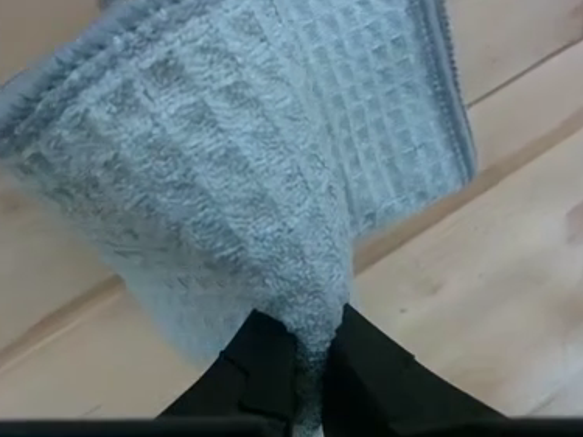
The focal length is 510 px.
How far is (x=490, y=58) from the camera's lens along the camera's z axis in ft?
0.700

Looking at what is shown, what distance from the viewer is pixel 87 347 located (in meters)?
0.173

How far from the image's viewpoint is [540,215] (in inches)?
10.53

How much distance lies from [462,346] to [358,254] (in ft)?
0.334

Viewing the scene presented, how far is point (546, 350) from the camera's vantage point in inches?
12.55

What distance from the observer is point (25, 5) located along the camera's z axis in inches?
5.11

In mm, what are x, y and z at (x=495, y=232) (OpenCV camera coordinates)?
(100, 7, 255)

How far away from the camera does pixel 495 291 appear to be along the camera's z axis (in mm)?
273

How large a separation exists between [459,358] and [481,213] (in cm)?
8.6

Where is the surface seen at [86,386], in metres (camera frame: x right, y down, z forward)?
(-0.075, 0.062, 0.178)

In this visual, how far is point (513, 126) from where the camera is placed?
234 mm

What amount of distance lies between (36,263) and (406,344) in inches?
6.98

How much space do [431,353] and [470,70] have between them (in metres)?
0.142

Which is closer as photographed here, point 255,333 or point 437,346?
point 255,333

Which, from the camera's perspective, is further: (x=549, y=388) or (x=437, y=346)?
(x=549, y=388)

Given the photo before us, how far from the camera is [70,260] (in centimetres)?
15.9

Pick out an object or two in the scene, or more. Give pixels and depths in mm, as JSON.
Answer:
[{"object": "towel", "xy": [300, 304], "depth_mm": 88}]

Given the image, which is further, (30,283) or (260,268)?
(30,283)
